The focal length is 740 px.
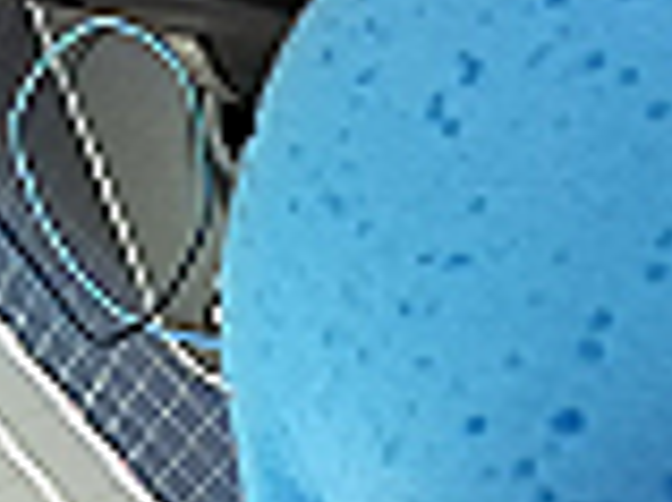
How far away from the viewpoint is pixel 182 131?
1.491ft

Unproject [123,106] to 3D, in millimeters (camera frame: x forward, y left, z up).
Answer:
(472, 131, 89)

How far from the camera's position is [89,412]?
1032mm

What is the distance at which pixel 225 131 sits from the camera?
0.402 m

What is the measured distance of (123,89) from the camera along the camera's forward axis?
47.0 cm

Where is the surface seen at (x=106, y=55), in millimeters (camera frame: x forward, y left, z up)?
(471, 141, 120)

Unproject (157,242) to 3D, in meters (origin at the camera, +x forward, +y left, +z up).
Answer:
(0.477, 0.113, 0.005)

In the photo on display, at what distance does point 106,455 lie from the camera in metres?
1.034

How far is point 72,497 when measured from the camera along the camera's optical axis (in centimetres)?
97.5

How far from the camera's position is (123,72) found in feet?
1.534

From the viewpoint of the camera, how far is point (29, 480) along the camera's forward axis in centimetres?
96.5

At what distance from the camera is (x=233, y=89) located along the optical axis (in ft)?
1.140
